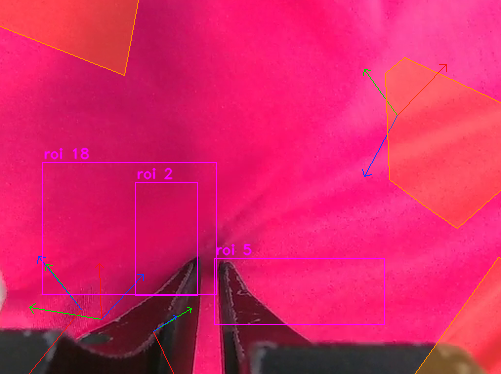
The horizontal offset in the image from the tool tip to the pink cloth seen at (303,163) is 3.6 cm to the right.
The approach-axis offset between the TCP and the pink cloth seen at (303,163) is 3.1 cm.
